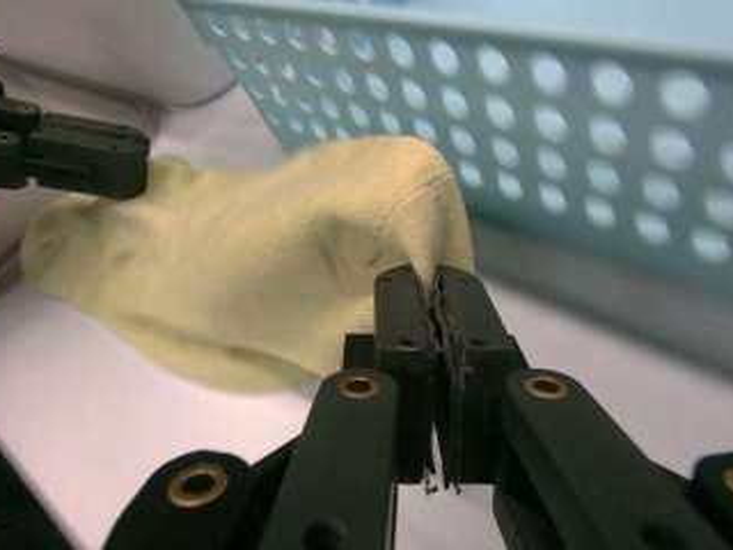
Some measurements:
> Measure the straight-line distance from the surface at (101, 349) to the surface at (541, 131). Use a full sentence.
distance from the surface at (101, 349) to the surface at (541, 131) is roughly 18.8 centimetres
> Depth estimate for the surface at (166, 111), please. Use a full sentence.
The camera sees the surface at (166, 111) at a depth of 30.7 centimetres.
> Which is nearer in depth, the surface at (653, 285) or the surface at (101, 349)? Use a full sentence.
Of the surface at (653, 285) and the surface at (101, 349), nearest the camera position is the surface at (653, 285).
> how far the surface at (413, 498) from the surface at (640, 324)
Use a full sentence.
Going straight from the surface at (413, 498) to the surface at (640, 324) covers 8.4 centimetres.
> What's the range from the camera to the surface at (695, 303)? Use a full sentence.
The z-distance from the camera to the surface at (695, 303) is 14.5 centimetres.
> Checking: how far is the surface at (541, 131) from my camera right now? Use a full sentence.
The estimated depth of the surface at (541, 131) from the camera is 13.4 centimetres.
